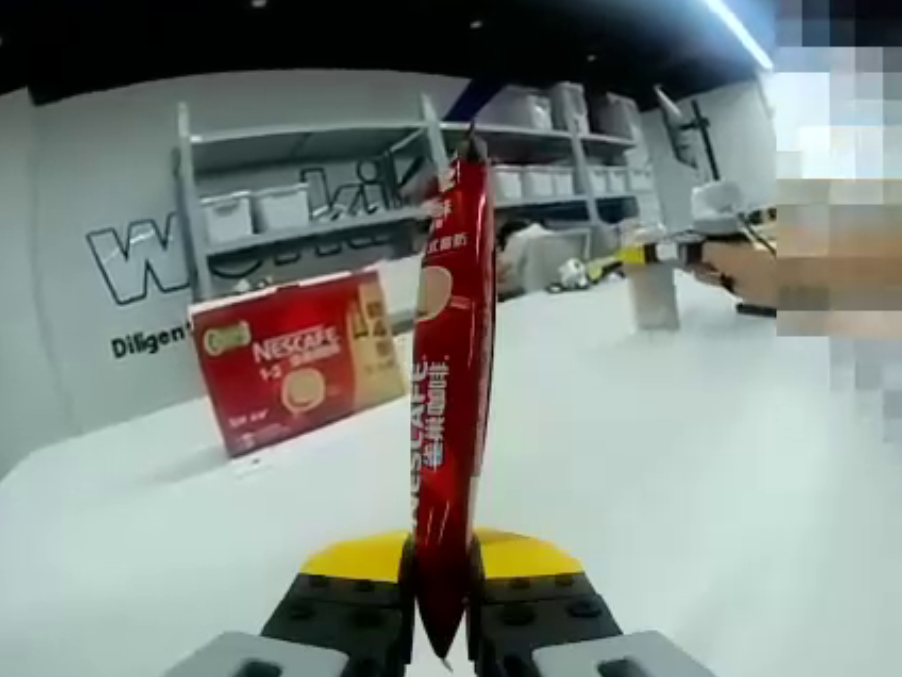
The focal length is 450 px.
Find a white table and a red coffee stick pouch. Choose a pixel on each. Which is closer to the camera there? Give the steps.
White table: pixel (705, 490), depth ≈ 22.0 cm
Red coffee stick pouch: pixel (449, 394), depth ≈ 9.3 cm
Comparison: 9.3 < 22.0
Closer to the camera: red coffee stick pouch
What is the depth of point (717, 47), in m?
3.468
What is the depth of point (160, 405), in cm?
216.0
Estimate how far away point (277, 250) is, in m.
2.621
